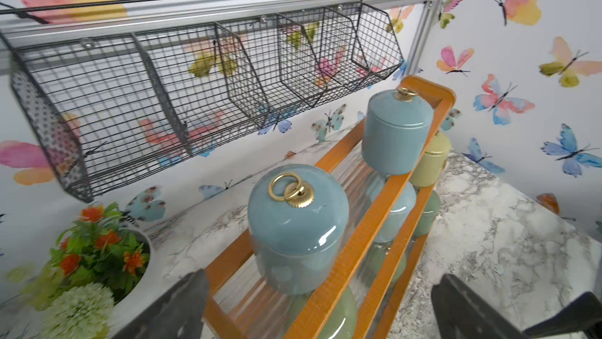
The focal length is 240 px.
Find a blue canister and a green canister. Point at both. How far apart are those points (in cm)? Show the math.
Blue canister: at (299, 200), depth ≈ 16.7 cm
Green canister: at (427, 221), depth ≈ 51.0 cm
Difference across the image ≈ 27.1 cm
Depth difference = 51.0 − 16.7 = 34.3 cm
Distance = √(difference across the image² + depth difference²) = √(27.1² + 34.3²) = 43.7 cm
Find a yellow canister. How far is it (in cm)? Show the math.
Position in the image: (430, 166)
Opposite edges: (419, 186), (446, 136)
Apparent span = √((446 − 419)² + (186 − 136)²) = 57 px
True span ≈ 10.3 cm
Distance from the camera = focal length × true span / apparent span = 240 × 10.3 / 57 = 43.4 cm
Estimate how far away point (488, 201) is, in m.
0.686
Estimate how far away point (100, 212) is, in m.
0.343
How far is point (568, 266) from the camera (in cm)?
56.6
